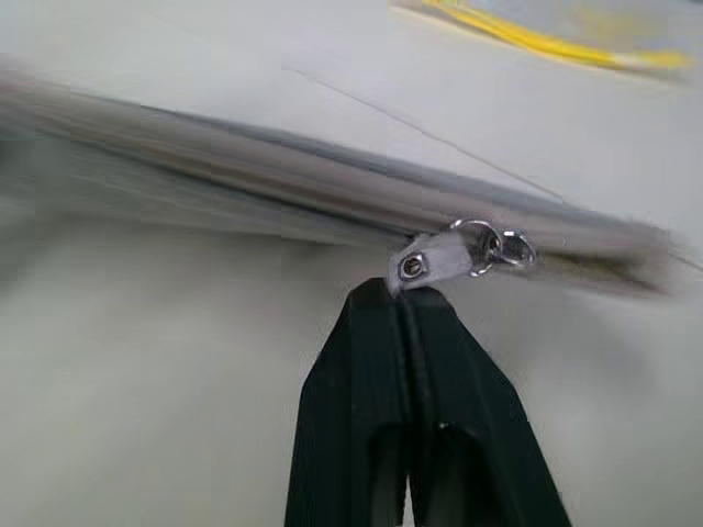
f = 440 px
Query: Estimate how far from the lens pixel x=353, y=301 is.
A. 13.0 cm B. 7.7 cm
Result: B. 7.7 cm
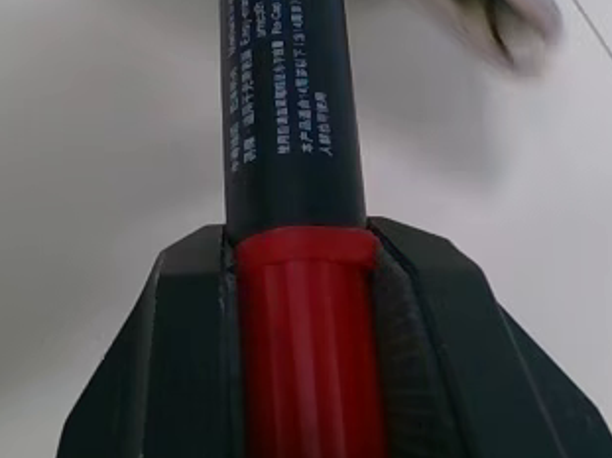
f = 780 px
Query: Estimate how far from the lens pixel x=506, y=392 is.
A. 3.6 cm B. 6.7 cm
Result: B. 6.7 cm
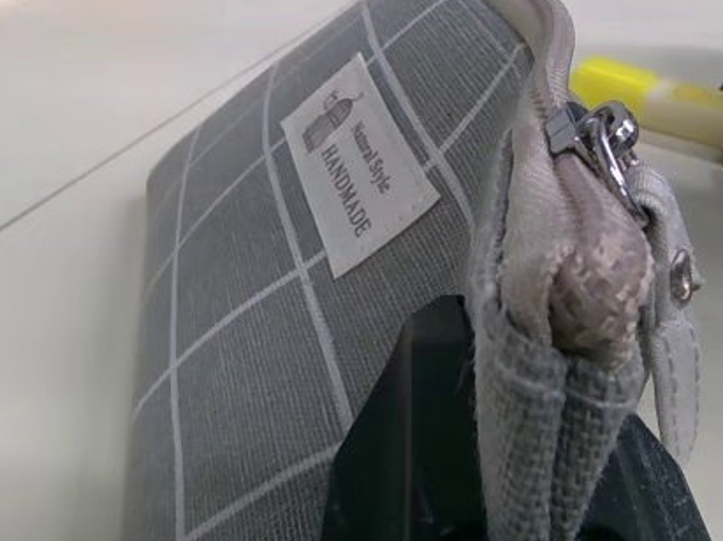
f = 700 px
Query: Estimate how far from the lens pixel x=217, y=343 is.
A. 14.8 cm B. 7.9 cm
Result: A. 14.8 cm
